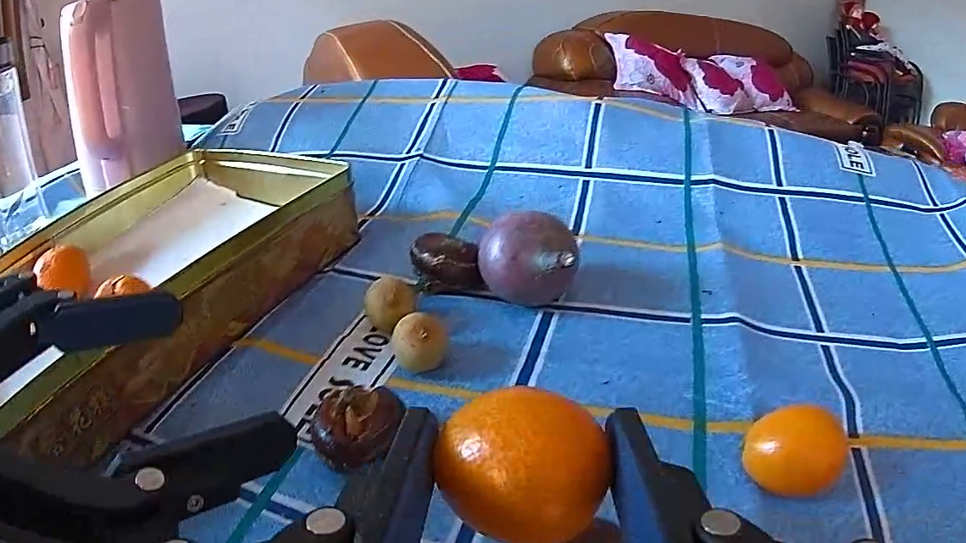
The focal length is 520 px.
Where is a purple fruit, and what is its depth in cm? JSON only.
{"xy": [528, 252], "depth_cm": 25.2}
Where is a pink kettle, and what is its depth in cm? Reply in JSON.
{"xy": [119, 77], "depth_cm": 37.2}
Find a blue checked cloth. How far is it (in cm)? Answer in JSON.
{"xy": [749, 275], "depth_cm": 29.6}
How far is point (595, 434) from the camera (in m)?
0.10
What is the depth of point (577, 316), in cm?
27.0
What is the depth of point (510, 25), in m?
2.52
